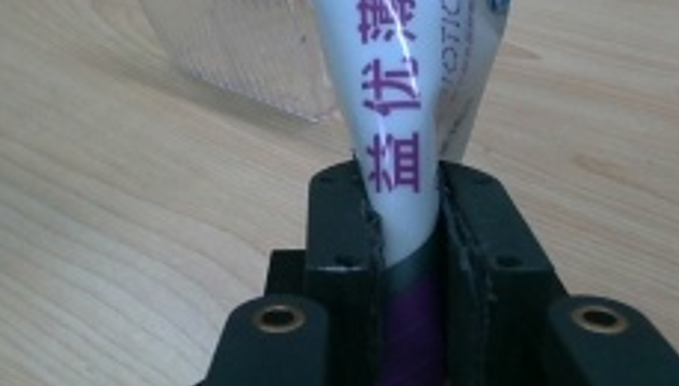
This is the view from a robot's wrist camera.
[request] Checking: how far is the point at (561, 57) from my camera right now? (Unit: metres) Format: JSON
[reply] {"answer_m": 0.303}
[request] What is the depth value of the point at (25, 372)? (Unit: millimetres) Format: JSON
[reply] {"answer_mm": 243}
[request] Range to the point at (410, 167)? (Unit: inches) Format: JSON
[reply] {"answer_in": 3.4}
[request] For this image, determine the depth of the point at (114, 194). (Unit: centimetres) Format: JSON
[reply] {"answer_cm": 29.1}
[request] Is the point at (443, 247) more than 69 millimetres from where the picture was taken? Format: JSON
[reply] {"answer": true}
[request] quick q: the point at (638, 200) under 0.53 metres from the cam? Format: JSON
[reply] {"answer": true}
